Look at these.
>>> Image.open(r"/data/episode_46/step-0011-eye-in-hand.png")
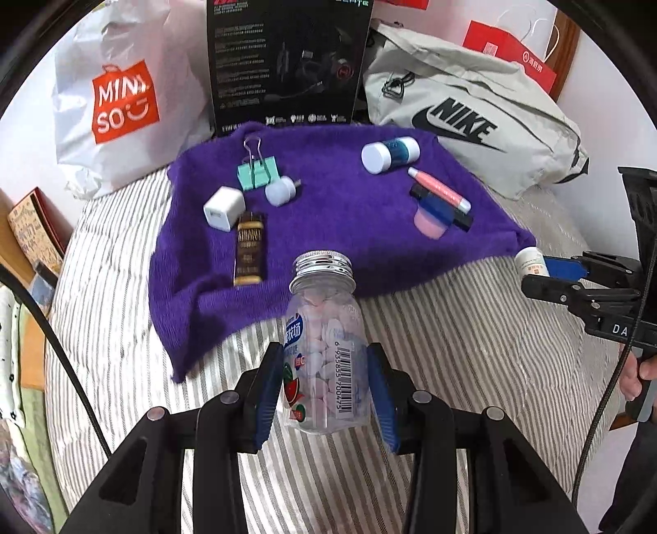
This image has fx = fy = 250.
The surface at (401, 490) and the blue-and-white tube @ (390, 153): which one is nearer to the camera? the surface at (401, 490)
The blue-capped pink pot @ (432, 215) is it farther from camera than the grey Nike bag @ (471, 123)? no
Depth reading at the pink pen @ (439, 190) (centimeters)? ~26.3 cm
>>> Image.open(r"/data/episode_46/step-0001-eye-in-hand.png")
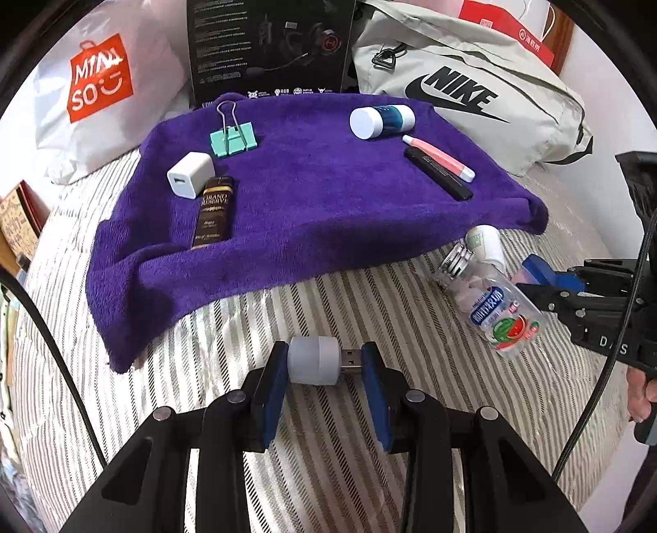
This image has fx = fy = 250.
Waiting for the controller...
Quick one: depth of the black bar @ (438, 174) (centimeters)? ~20.2 cm
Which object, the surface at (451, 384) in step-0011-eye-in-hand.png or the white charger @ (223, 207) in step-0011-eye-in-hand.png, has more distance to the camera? the white charger @ (223, 207) in step-0011-eye-in-hand.png
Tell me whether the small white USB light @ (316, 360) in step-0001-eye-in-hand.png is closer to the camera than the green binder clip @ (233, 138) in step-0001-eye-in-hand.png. yes
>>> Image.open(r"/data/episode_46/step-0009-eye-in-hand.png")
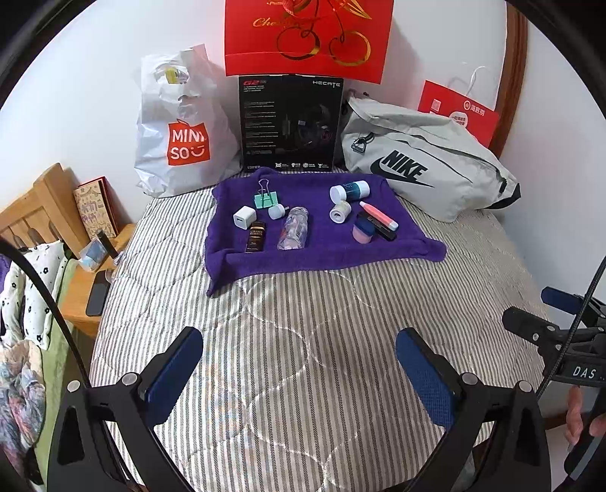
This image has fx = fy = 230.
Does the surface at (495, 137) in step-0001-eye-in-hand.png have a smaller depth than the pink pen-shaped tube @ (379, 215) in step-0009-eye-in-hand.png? yes
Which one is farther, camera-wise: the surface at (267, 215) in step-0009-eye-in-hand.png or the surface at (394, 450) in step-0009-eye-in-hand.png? the surface at (267, 215) in step-0009-eye-in-hand.png
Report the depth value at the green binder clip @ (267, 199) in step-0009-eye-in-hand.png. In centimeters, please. ~41.3 cm
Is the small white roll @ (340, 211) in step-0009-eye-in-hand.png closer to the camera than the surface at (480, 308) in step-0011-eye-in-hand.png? no
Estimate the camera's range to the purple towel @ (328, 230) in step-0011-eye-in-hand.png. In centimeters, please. ~22.5 cm
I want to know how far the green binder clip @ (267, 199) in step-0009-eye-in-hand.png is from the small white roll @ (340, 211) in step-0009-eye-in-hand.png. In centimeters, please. ~13.4 cm
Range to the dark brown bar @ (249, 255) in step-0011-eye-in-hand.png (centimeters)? ~19.1 cm
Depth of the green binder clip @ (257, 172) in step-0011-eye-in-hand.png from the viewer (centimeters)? ~23.7 cm
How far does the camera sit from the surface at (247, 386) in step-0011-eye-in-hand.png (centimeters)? ~8.4 cm
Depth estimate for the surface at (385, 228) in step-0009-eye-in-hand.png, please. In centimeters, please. ~38.4 cm
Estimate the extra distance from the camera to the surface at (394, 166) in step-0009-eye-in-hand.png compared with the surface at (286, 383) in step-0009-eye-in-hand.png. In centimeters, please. ~18.8 cm
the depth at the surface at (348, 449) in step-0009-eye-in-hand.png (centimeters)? ~18.7 cm
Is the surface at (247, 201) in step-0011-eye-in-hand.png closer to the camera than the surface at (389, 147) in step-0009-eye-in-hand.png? yes
